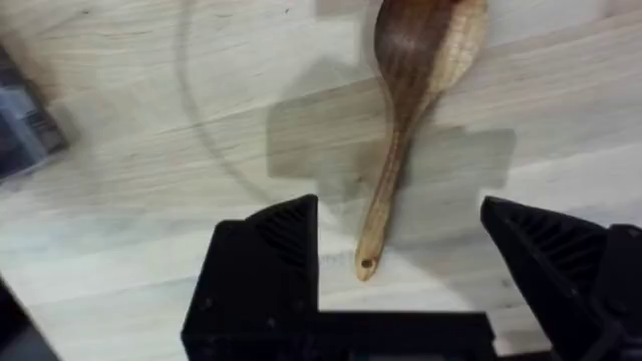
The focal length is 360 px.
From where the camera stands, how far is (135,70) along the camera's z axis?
0.280 meters

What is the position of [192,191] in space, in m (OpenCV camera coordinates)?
(-0.108, 0.006, 0.314)

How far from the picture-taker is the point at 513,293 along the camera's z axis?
1.065ft

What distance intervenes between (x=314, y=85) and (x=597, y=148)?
215 mm

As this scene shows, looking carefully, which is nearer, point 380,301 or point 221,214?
point 221,214

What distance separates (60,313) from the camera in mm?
385

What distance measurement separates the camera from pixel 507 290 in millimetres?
324

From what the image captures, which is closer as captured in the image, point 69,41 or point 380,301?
point 69,41

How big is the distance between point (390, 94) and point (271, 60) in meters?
0.091

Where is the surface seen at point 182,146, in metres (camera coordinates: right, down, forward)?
(-0.111, -0.031, 0.300)

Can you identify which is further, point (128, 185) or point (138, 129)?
point (128, 185)

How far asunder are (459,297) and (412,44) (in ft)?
0.734

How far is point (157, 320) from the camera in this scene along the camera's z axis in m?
0.376

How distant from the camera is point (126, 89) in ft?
0.938

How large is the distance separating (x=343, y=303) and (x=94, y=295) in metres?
0.252

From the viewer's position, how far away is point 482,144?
277 millimetres

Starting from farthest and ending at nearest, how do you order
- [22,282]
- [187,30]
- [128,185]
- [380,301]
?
[22,282] → [380,301] → [128,185] → [187,30]

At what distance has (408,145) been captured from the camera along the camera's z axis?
11.11 inches

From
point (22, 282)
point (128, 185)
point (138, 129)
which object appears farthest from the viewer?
point (22, 282)

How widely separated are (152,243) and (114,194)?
55mm

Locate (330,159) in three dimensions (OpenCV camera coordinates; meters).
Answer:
(0.010, -0.019, 0.292)

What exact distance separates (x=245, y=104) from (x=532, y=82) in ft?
0.685

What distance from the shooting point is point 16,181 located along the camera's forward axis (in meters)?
0.327
